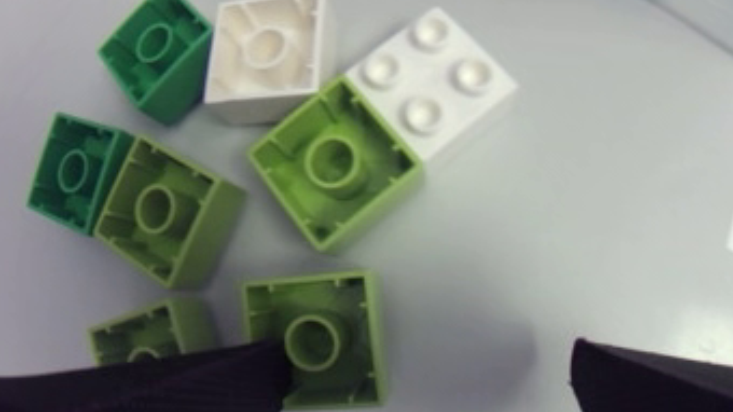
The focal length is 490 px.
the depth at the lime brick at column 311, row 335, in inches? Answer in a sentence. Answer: In camera coordinates, the lime brick at column 311, row 335 has a depth of 4.6 in.
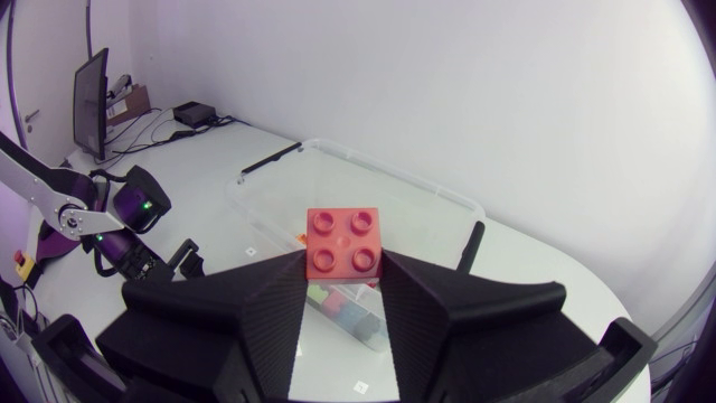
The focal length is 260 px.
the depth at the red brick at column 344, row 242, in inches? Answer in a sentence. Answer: In camera coordinates, the red brick at column 344, row 242 has a depth of 3.8 in.
